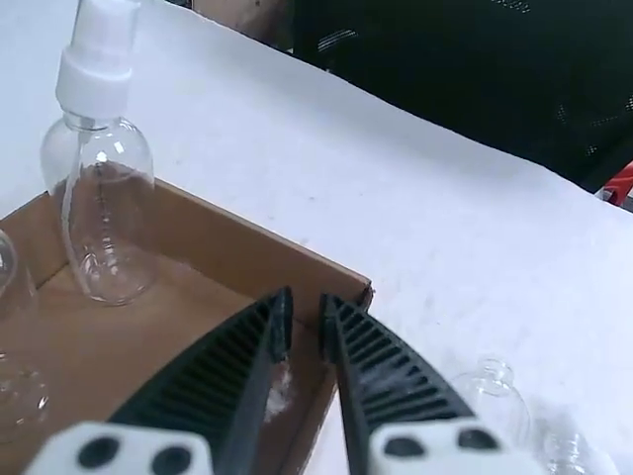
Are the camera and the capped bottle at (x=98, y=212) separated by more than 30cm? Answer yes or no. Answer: no
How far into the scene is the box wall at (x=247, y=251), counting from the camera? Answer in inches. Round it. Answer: It's about 8in away.
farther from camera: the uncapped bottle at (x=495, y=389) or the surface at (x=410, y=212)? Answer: The farther one is the surface at (x=410, y=212).
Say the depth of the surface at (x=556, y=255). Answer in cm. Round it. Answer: Estimated at 32cm.
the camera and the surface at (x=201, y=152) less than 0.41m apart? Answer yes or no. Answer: yes
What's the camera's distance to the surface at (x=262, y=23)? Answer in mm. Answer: 1004mm from the camera.
